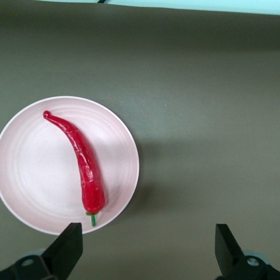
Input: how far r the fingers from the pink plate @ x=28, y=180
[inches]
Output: approx. 9.7 inches
